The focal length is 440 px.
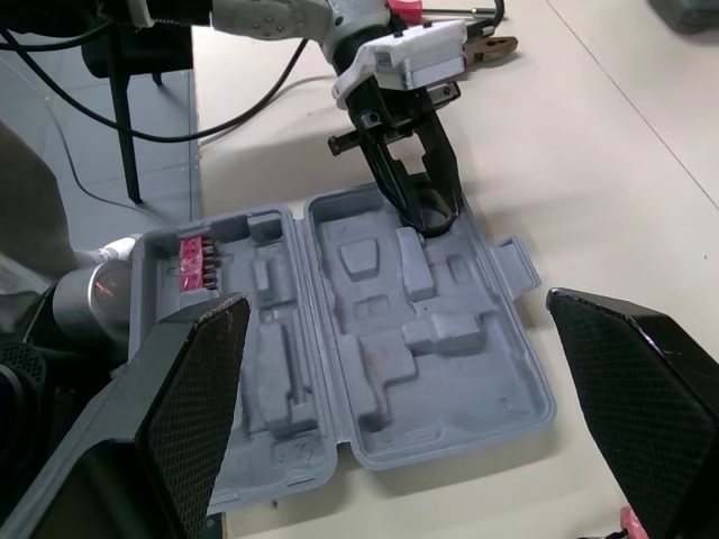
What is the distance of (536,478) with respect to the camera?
0.250 m

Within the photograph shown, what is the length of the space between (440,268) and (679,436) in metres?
0.251

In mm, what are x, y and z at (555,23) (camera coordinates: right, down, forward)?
(207, -266, 466)

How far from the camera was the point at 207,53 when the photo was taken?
1.521 feet

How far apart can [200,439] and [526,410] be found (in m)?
0.232

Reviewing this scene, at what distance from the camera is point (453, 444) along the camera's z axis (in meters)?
0.246

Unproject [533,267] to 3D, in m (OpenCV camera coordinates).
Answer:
(0.111, -0.002, 0.284)

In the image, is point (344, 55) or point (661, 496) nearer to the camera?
point (661, 496)

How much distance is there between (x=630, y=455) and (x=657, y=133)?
0.404m

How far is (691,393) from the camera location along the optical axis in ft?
0.198

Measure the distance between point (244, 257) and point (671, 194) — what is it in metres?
0.340

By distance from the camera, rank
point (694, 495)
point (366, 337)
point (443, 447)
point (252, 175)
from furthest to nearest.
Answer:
1. point (252, 175)
2. point (366, 337)
3. point (443, 447)
4. point (694, 495)

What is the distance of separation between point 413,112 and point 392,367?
17.1 cm

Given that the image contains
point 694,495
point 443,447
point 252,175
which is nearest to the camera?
point 694,495

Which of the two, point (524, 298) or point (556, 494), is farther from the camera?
point (524, 298)

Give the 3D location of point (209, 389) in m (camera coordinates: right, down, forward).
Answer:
(-0.027, 0.021, 0.076)

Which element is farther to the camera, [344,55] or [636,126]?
[636,126]

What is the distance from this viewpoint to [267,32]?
30.5 centimetres

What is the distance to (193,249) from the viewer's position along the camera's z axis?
1.058ft

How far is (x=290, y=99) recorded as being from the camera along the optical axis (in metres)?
0.422

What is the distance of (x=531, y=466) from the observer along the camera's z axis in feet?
0.832

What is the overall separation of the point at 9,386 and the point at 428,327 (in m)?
0.259

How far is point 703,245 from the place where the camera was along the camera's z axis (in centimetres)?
32.2
